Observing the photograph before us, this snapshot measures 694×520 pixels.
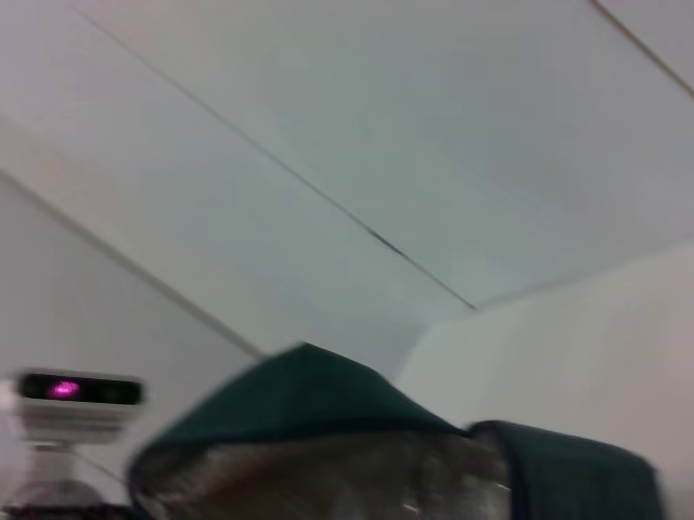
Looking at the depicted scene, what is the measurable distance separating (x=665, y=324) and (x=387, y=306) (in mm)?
373

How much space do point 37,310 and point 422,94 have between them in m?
1.02

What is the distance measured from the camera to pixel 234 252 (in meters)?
0.86

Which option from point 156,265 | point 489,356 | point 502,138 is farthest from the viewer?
point 156,265

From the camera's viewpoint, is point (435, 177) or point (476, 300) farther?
point (476, 300)

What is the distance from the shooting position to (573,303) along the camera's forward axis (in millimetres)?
556

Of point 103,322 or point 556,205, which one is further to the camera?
point 103,322

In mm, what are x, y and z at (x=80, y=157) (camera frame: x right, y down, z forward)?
(-354, -135, 858)

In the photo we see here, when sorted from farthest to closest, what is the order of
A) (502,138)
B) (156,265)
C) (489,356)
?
(156,265)
(489,356)
(502,138)

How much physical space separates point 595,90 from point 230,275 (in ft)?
2.13

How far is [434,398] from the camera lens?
67.1 cm

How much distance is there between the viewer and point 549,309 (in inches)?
22.91

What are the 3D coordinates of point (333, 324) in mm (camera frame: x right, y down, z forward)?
(-29, 86, 901)

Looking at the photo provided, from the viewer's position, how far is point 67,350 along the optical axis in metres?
1.25

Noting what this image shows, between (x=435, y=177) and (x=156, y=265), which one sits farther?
(x=156, y=265)

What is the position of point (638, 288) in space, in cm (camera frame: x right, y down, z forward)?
(21.2, 2.0, 49.4)

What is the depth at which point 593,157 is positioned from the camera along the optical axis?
0.45m

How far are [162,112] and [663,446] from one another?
1.700ft

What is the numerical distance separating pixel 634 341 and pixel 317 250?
0.37 m

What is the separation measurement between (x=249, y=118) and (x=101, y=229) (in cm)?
58.5

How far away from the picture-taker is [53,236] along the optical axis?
1.23m

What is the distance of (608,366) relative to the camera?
46.6 centimetres

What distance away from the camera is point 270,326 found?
105.7cm
